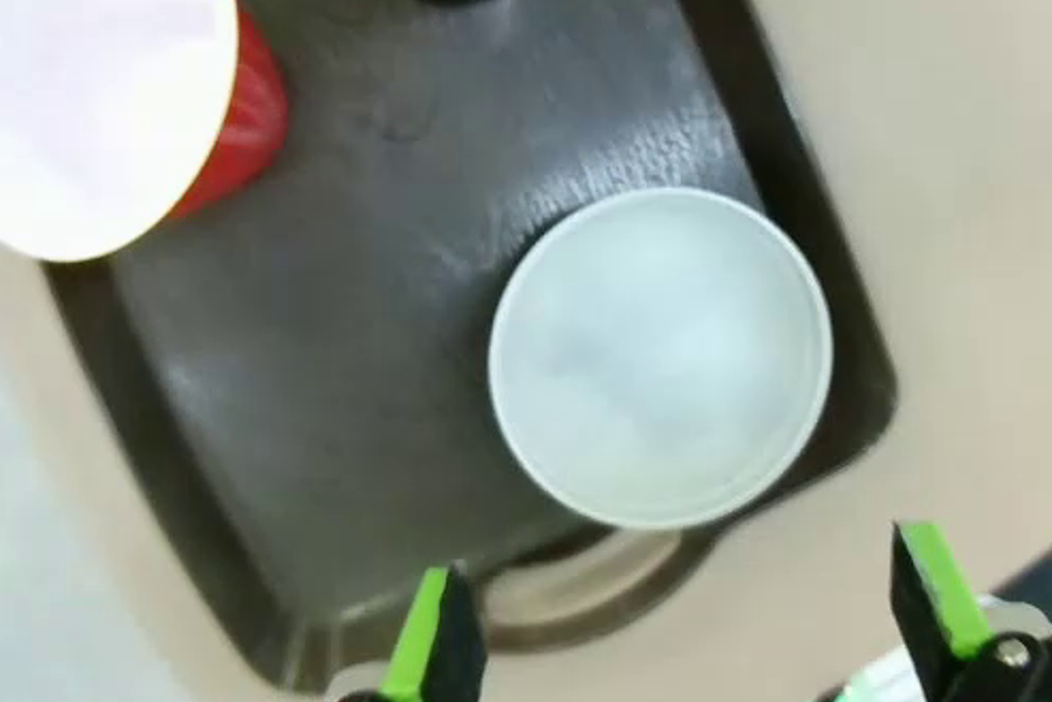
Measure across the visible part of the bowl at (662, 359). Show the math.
Real size ≈ 12.2 cm
Edge pixels: (659, 188), (659, 530)
Apparent size = 530 - 188 = 342 px
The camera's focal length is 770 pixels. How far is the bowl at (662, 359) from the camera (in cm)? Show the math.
Distance from the camera = focal length * real size / apparent size = 770 * 12.2 / 342 = 27.5 cm
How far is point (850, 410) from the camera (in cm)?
31.9
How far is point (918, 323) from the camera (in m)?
0.335
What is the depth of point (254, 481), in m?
0.281
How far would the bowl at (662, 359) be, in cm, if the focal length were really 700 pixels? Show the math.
Distance from the camera = focal length * real size / apparent size = 700 * 12.2 / 342 = 25.0 cm
